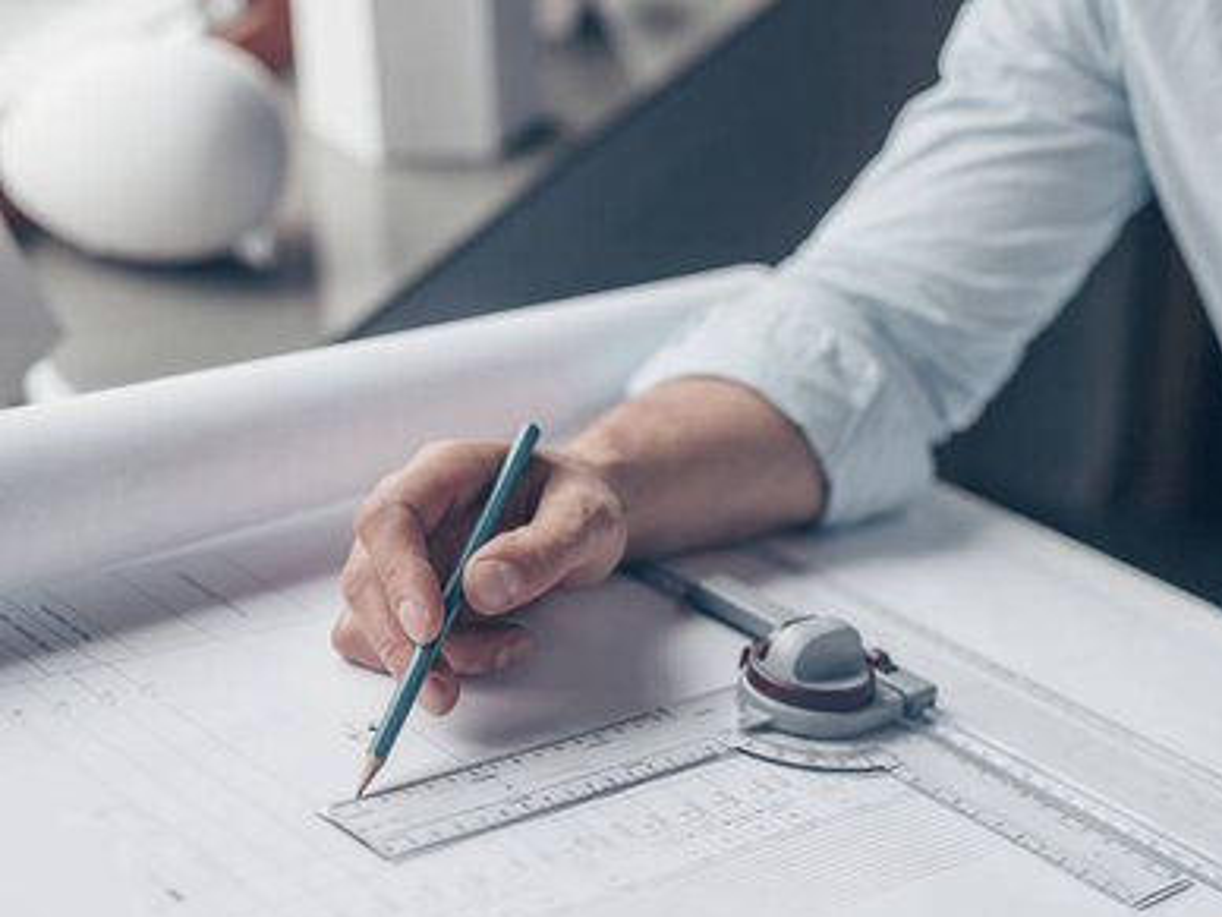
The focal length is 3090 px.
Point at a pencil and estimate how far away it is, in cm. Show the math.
Location: (451, 603)
Edges: (357, 798), (530, 423)
Apparent size = sqrt((530 - 357)**2 + (798 - 423)**2) = 413 px
Real size ~ 15.5 cm
Distance = focal length * real size / apparent size = 3090 * 15.5 / 413 = 116.0 cm
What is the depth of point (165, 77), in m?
1.409
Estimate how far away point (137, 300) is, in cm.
146.0
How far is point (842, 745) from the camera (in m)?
1.117
